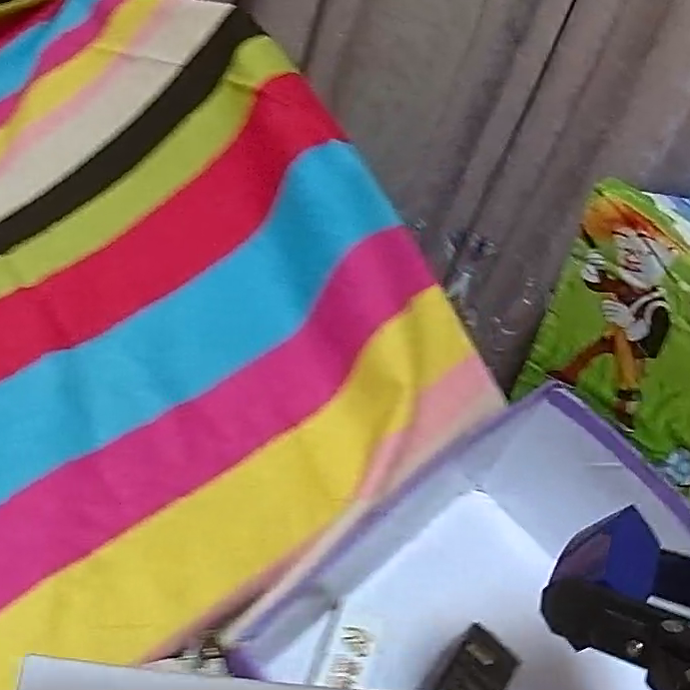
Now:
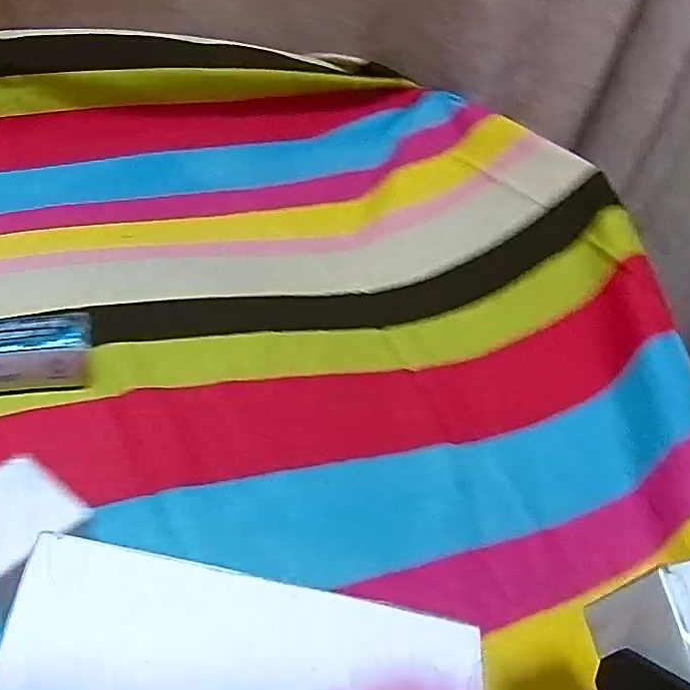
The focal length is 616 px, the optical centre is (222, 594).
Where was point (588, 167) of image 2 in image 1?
[227, 9]
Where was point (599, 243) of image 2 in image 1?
[238, 79]
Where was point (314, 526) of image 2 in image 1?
out of view
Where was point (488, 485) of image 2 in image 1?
[107, 378]
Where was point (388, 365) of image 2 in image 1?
[4, 290]
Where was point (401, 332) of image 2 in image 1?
[27, 249]
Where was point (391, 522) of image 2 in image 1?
out of view
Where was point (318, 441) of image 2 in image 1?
out of view
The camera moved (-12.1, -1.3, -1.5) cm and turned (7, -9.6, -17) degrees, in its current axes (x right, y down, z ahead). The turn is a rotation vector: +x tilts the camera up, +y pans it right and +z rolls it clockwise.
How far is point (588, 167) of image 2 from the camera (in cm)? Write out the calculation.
In image 1: (227, 9)
Lens distortion: too large to triangulate
Depth by eye ≈ 33.2 cm
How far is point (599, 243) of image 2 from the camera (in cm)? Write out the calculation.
In image 1: (238, 79)
Lens distortion: too large to triangulate
Depth by eye ≈ 32.7 cm
